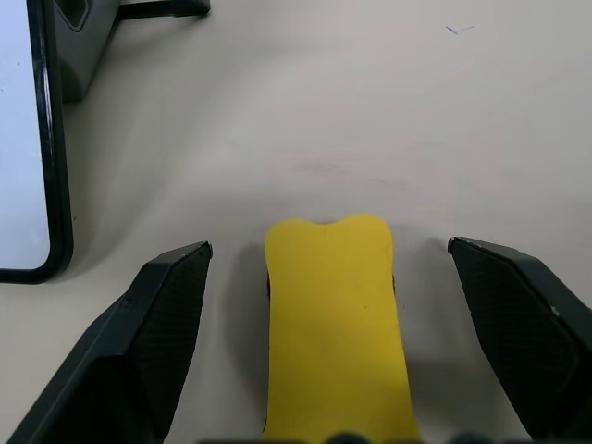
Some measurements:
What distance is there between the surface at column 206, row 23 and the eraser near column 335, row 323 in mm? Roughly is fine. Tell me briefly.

About 149 mm apart.

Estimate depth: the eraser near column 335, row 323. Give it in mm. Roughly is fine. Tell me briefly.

The depth is 85 mm.

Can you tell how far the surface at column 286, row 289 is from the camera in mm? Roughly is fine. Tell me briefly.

Depth: 90 mm.

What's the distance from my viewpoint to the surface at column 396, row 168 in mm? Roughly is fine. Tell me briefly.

Depth: 128 mm.

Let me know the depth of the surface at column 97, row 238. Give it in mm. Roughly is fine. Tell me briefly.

About 121 mm.

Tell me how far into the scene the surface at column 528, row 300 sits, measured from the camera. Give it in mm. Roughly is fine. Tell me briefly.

68 mm from the camera.

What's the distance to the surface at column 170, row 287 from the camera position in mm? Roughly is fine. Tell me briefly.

73 mm.

